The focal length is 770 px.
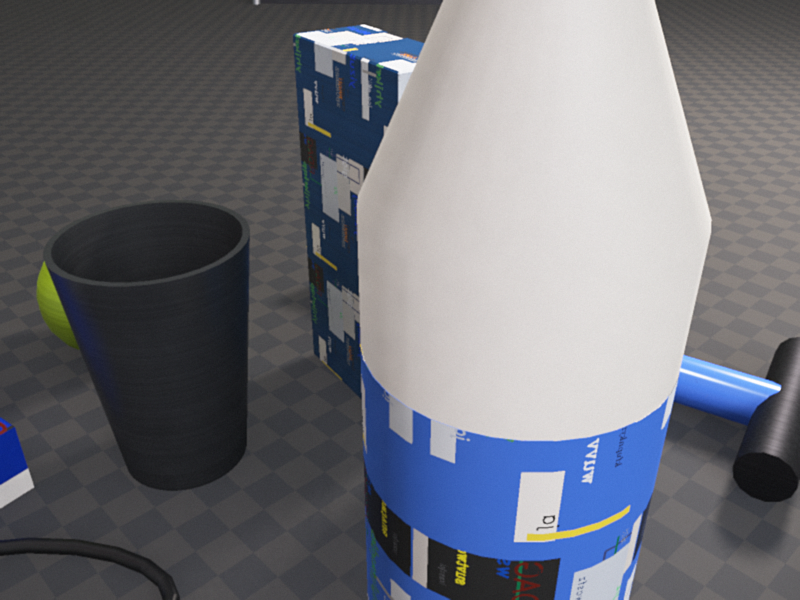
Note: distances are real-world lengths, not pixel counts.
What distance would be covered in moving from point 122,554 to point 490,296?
9.39 inches

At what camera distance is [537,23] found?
0.432 feet

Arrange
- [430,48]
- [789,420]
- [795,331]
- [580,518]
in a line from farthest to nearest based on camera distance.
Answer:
[795,331] → [789,420] → [580,518] → [430,48]

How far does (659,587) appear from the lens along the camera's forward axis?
0.305 meters

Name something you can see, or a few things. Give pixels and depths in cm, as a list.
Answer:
- cup (162, 332): 29.9 cm

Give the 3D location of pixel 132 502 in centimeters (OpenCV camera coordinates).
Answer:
(-12.0, 9.1, 34.5)

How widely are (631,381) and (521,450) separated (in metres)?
0.026

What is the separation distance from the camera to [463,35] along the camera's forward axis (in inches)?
5.46

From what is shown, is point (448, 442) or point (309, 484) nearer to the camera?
point (448, 442)

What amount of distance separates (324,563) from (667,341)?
208mm

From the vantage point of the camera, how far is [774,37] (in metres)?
1.225

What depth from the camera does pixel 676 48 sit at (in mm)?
1155

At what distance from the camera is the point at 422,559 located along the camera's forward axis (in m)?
0.183

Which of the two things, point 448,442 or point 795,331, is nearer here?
point 448,442

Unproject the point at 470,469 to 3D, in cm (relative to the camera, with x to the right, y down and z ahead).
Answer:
(1.5, 3.6, 16.2)

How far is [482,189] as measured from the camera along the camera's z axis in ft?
0.450

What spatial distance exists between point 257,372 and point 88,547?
140 mm

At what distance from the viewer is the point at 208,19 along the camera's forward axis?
4.435 ft
